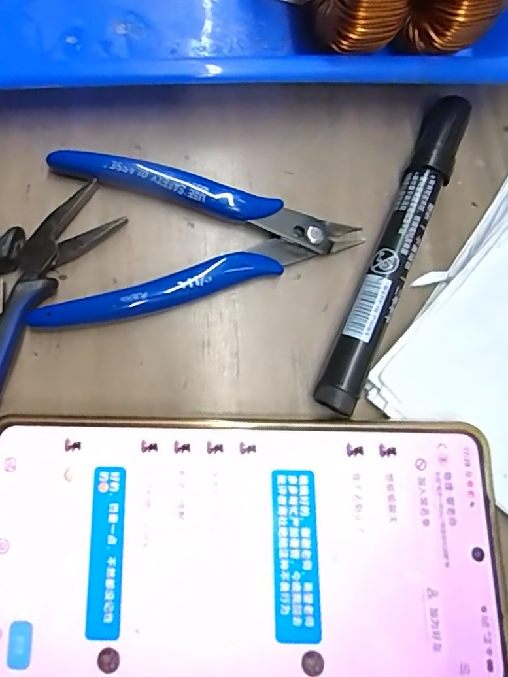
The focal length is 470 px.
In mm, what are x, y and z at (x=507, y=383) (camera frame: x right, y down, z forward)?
(87, 12, 190)

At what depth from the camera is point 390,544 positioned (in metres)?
0.176

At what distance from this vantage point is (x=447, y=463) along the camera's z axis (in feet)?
0.590

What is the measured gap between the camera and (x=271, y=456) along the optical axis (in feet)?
0.561

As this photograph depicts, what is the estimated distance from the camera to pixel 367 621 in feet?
0.571

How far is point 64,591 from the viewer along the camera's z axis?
0.524ft

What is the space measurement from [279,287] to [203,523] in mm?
86

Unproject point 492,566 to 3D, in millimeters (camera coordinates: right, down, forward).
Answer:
(72, 67, 181)

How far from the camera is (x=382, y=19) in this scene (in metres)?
0.162

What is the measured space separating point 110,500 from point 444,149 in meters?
0.176

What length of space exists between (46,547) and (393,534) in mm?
111

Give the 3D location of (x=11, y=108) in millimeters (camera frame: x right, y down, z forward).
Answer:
(-101, -95, 170)

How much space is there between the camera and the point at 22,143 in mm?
171

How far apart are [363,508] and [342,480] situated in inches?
0.40

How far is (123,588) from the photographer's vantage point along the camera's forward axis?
162mm

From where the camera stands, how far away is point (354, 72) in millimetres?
168

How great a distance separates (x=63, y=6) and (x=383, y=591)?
0.253 m

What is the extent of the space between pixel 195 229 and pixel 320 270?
0.170ft

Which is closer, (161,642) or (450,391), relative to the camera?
(161,642)

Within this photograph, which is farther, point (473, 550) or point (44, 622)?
point (473, 550)

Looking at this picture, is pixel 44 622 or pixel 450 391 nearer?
pixel 44 622
